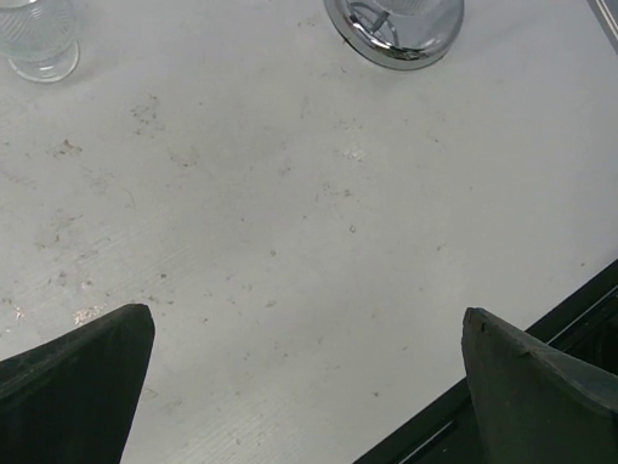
Which is nearer to us in this shot, pixel (448, 309) or pixel (77, 312)? Tell me briefly.
Answer:
Pixel (77, 312) is closer to the camera.
Which is nearer to us in this shot, pixel (448, 227) or pixel (68, 441)? Tell me briefly.
Answer:
Pixel (68, 441) is closer to the camera.
Which is nearer to us in this shot, pixel (39, 196) or pixel (504, 315)? Tell me briefly.
Answer:
Pixel (39, 196) is closer to the camera.
camera to the table located at (298, 177) distance pls
Tell me briefly.
Answer:
It's about 48.4 cm away.
